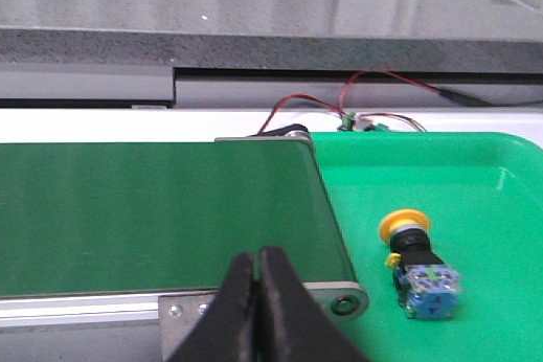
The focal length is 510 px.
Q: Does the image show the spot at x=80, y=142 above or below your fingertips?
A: above
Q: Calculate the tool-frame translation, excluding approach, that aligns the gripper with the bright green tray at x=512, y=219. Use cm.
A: right: 21.4, down: 13.9
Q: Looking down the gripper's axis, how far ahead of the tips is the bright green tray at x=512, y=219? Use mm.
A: 296
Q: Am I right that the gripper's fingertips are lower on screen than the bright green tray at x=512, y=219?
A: yes
